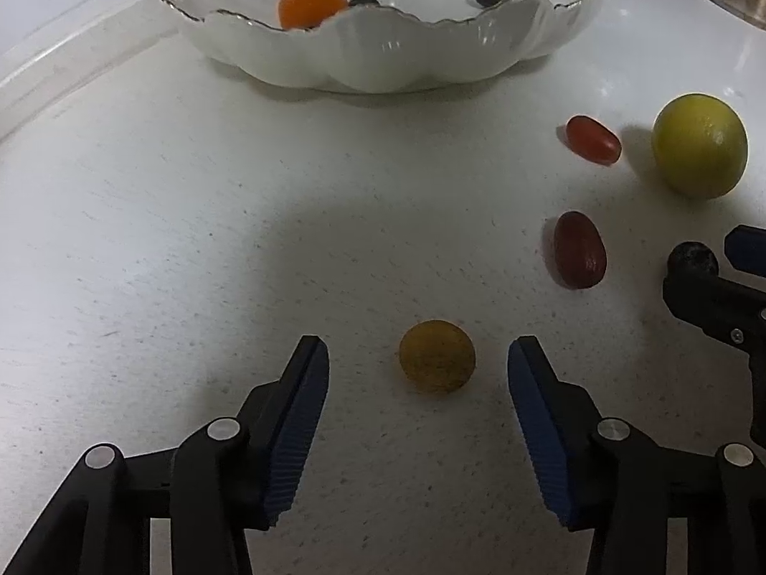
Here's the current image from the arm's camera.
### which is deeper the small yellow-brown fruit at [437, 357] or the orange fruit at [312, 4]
the orange fruit

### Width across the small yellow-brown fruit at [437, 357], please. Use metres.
approx. 0.022 m

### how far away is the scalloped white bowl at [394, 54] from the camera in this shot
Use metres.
approx. 0.170 m

